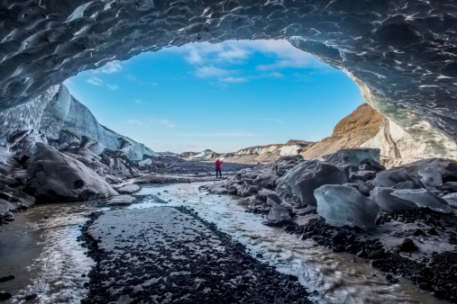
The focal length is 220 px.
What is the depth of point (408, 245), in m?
3.758
